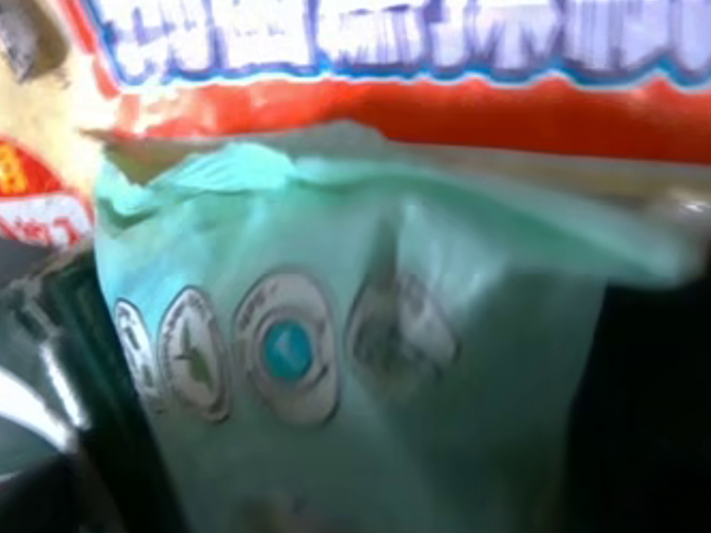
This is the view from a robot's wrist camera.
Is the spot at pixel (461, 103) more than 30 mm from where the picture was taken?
Yes

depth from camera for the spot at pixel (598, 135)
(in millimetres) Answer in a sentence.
From where the picture was taken, the spot at pixel (598, 135) is about 72 mm away.

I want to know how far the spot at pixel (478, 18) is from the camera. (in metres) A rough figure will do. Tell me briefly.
The depth of the spot at pixel (478, 18) is 0.07 m.

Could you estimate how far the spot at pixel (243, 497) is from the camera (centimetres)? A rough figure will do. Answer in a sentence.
The spot at pixel (243, 497) has a depth from the camera of 7 cm.

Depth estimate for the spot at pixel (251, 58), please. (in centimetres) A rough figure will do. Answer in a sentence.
The distance between the lens and the spot at pixel (251, 58) is 9 cm.

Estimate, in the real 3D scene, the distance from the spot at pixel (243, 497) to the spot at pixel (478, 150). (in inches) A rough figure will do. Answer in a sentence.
A string stretched from the spot at pixel (243, 497) to the spot at pixel (478, 150) would measure 2 in.

